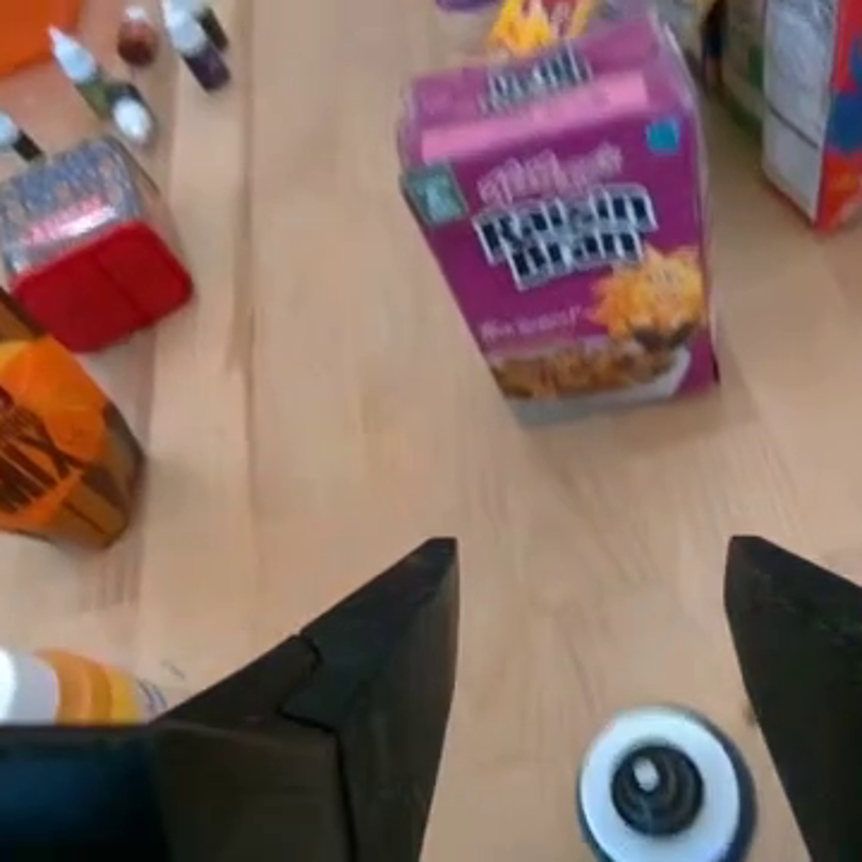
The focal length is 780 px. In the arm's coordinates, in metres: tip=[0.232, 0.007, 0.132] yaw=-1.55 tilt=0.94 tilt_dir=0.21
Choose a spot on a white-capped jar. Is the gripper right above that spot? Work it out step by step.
White-capped jar: pixel (657, 784)
Spot straight below the gripper: (670, 740)
Gap right in the image: about -0.004 m
Gap up in the image: about -0.011 m
Image right, in the arm's axes = (cos(yaw), sin(yaw)) = (cos(-1.55), sin(-1.55)) = (0.021, -1.000)
Image up, in the arm's axes = (-sin(yaw), cos(yaw)) = (1.000, 0.021)
Move = gap right * image right + gap up * image up = -0.004 * (0.021, -1.000) + (-0.011) * (1.000, 0.021) = (-0.011, 0.004) m
New position = tip + move = (0.232, 0.007) + (-0.011, 0.004) = (0.221, 0.011) m
Distance to move = sqrt((-0.011)^2 + 0.004^2) = 0.012 m
Lined up (within 0.02 m)? 0.012 < 0.02, so yes
